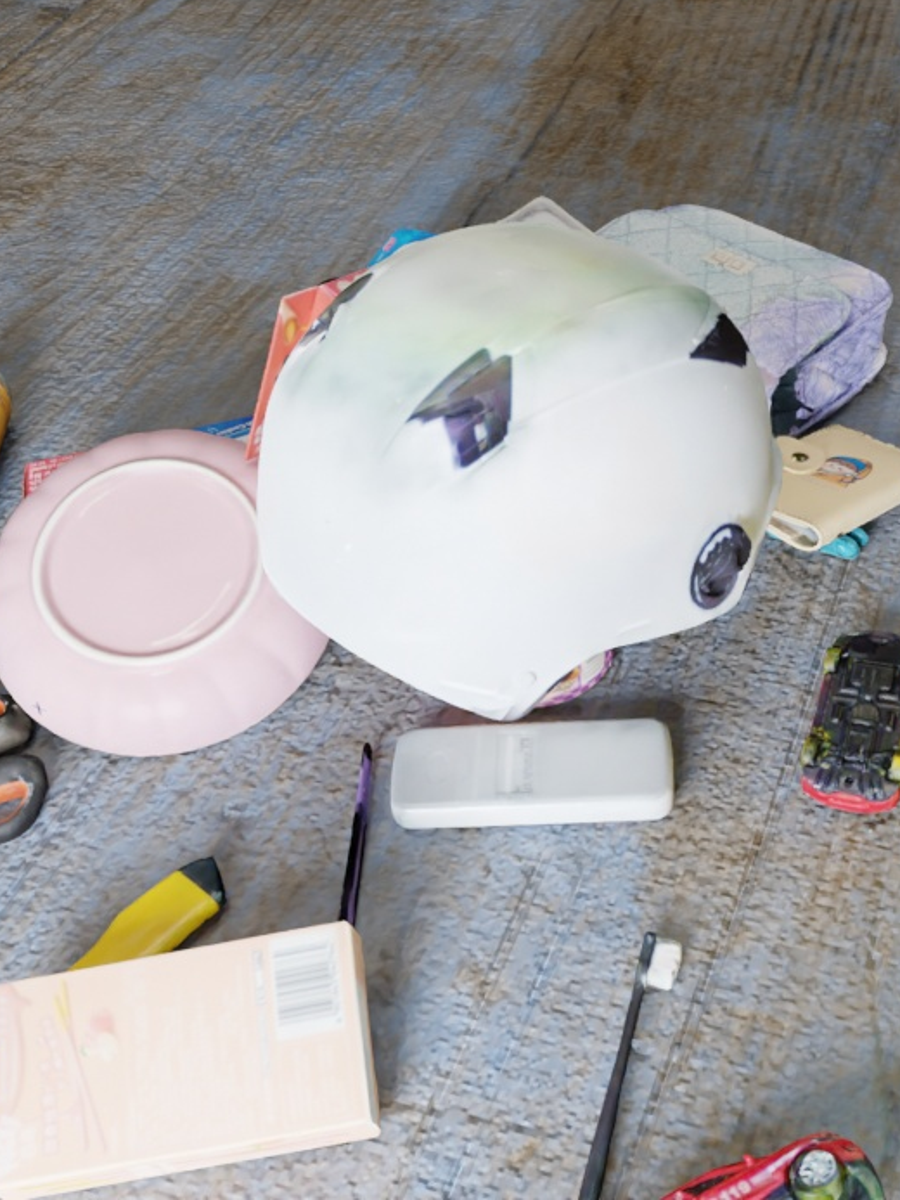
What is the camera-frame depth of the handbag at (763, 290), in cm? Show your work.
Edges: (625, 213), (818, 427)
Real size across the view ≈ 17.9 cm
Apparent size = √((818 - 625)² + (427 - 213)²) = 288 px
Focal length ≈ 1590 px
Distance = focal length × real size / apparent size = 1590 × 17.9 / 288 = 98.8 cm
